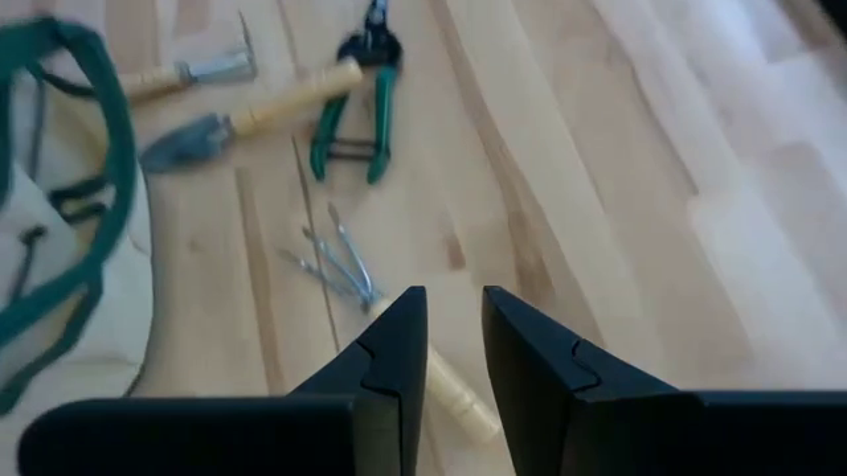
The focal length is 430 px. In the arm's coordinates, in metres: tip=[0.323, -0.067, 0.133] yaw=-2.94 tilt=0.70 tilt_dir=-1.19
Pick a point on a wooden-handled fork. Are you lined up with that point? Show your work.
Wooden-handled fork: at (351, 278)
Where the gripper would land if lowered vertically: (478, 348)
Error right in the picture ≈ -0.075 m
Error up in the picture ≈ 0.043 m
Picture right, in the arm's axes = (cos(yaw), sin(yaw)) = (cos(-2.94), sin(-2.94)) = (-0.980, -0.200)
Picture up, in the arm's axes = (-sin(yaw), cos(yaw)) = (0.200, -0.980)
Move = error right · picture right + error up · picture up = -0.075 · (-0.980, -0.200) + 0.043 · (0.200, -0.980) = (0.082, -0.027) m
Target = tip + move = (0.323, -0.067) + (0.082, -0.027) = (0.405, -0.094) m
Length of the move = √(0.082² + (-0.027)²) = 0.086 m
Lined up (within 0.02 m)? 0.086 ≥ 0.02, so no
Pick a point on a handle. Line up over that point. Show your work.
Handle: at (455, 388)
Where the gripper would land if lowered vertically: (478, 348)
Error right in the picture ≈ -0.012 m
Error up in the picture ≈ -0.020 m
Picture right, in the arm's axes = (cos(yaw), sin(yaw)) = (cos(-2.94), sin(-2.94)) = (-0.980, -0.200)
Picture up, in the arm's axes = (-sin(yaw), cos(yaw)) = (0.200, -0.980)
Move = error right · picture right + error up · picture up = -0.012 · (-0.980, -0.200) + (-0.020) · (0.200, -0.980) = (0.008, 0.022) m
Target = tip + move = (0.323, -0.067) + (0.008, 0.022) = (0.331, -0.045) m
Length of the move = √(0.008² + 0.022²) = 0.023 m
Lined up before moving (within 0.02 m)? 0.023 ≥ 0.02, so no
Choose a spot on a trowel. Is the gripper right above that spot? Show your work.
Trowel: at (212, 130)
Where the gripper would land if lowered vertically: (478, 348)
Error right in the picture ≈ -0.174 m
Error up in the picture ≈ 0.146 m
Picture right, in the arm's axes = (cos(yaw), sin(yaw)) = (cos(-2.94), sin(-2.94)) = (-0.980, -0.200)
Picture up, in the arm's axes = (-sin(yaw), cos(yaw)) = (0.200, -0.980)
Move = error right · picture right + error up · picture up = -0.174 · (-0.980, -0.200) + 0.146 · (0.200, -0.980) = (0.200, -0.108) m
Target = tip + move = (0.323, -0.067) + (0.200, -0.108) = (0.523, -0.175) m
Length of the move = √(0.200² + (-0.108)²) = 0.227 m
Lined up (within 0.02 m)? 0.227 ≥ 0.02, so no
